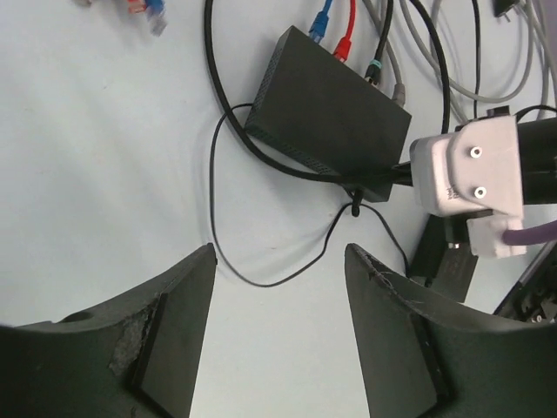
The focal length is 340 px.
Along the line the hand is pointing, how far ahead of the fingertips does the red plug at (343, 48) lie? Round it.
0.25m.
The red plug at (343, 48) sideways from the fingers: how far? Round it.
Right by 0.06m.
